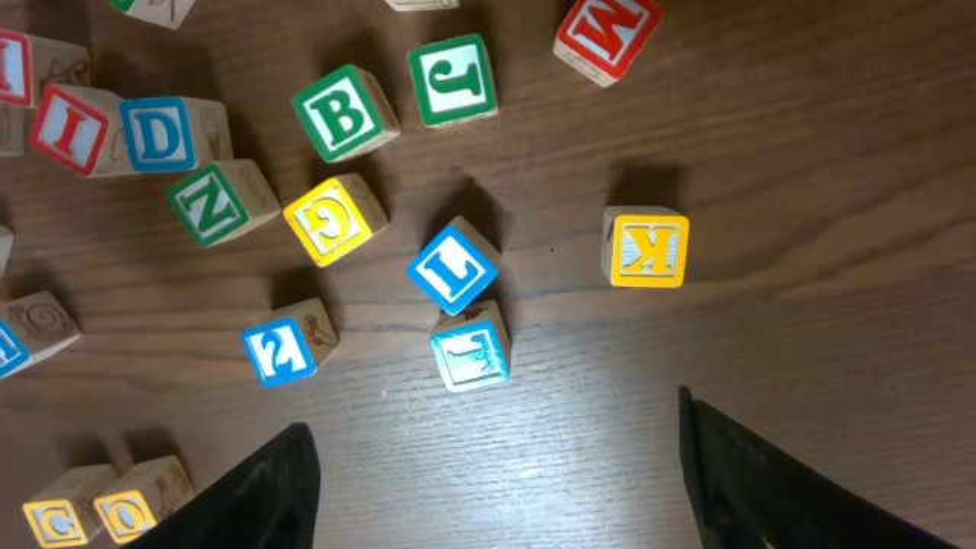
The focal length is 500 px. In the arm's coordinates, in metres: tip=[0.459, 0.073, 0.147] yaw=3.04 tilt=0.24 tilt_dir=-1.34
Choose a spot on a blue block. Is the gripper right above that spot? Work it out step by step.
Blue block: at (279, 353)
Spot straight below the gripper: (509, 281)
Offset right in the picture ≈ -0.105 m
Offset up in the picture ≈ -0.031 m
Picture right, in the arm's axes = (cos(yaw), sin(yaw)) = (cos(3.04), sin(3.04)) = (-0.995, 0.101)
Picture up, in the arm's axes = (-sin(yaw), cos(yaw)) = (-0.101, -0.995)
Move = offset right × picture right + offset up × picture up = -0.105 × (-0.995, 0.101) + (-0.031) × (-0.101, -0.995) = (0.108, 0.020) m
Goal = tip + move = (0.459, 0.073) + (0.108, 0.020) = (0.567, 0.093) m
Distance to move = √(0.108² + 0.020²) = 0.110 m
Lined up (within 0.02 m)? 0.110 ≥ 0.02, so no
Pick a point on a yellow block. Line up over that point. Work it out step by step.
Yellow block: at (337, 215)
Spot straight below the gripper: (509, 281)
Offset right in the picture ≈ -0.073 m
Offset up in the picture ≈ 0.034 m
Picture right, in the arm's axes = (cos(yaw), sin(yaw)) = (cos(3.04), sin(3.04)) = (-0.995, 0.101)
Picture up, in the arm's axes = (-sin(yaw), cos(yaw)) = (-0.101, -0.995)
Move = offset right × picture right + offset up × picture up = -0.073 × (-0.995, 0.101) + 0.034 × (-0.101, -0.995) = (0.069, -0.041) m
Goal = tip + move = (0.459, 0.073) + (0.069, -0.041) = (0.528, 0.032) m
Distance to move = √(0.069² + (-0.041)²) = 0.080 m
Lined up to begin with (within 0.02 m)? 0.080 ≥ 0.02, so no
